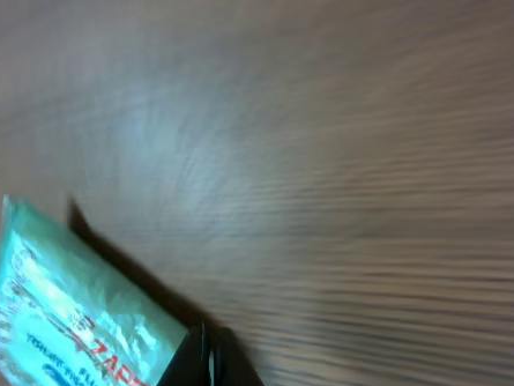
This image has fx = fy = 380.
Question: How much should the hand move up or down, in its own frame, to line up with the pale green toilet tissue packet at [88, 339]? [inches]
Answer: down: 1.1

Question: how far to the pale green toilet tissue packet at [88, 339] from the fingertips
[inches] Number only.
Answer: 2.3

